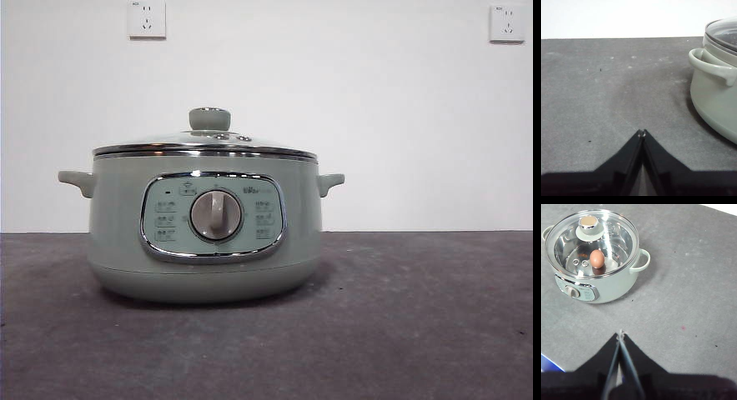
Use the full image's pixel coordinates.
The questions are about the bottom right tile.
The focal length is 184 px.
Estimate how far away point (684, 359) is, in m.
0.45
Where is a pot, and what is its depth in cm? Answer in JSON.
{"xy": [595, 282], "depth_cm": 42.6}
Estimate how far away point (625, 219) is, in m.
0.49
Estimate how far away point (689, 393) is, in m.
0.05
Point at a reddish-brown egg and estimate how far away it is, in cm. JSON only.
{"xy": [597, 258], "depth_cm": 49.6}
